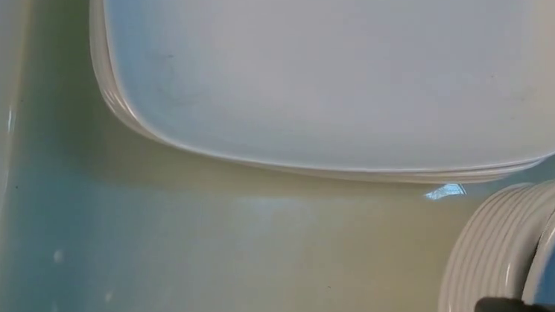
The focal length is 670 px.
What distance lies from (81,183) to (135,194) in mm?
25

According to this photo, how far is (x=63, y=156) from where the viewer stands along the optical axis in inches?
12.46

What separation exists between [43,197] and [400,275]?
184mm

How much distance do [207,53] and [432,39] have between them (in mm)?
118

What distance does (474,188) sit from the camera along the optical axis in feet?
1.218

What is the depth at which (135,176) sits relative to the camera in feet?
1.063

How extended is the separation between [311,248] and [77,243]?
11.5cm

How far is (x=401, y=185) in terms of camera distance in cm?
36.2

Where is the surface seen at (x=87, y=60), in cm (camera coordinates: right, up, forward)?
(-9.2, 4.6, 32.7)

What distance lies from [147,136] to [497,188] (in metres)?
0.196

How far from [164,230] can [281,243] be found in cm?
5.9

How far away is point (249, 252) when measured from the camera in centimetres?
33.3

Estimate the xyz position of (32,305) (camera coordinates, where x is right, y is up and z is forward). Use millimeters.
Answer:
(-111, -68, 303)

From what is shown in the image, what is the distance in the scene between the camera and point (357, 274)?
34.8 centimetres

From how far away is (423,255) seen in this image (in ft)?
1.180

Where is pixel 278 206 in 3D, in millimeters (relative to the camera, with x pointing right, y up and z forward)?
(0, -26, 341)

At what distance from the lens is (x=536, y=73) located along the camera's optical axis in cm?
35.0

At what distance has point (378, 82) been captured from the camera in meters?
0.334
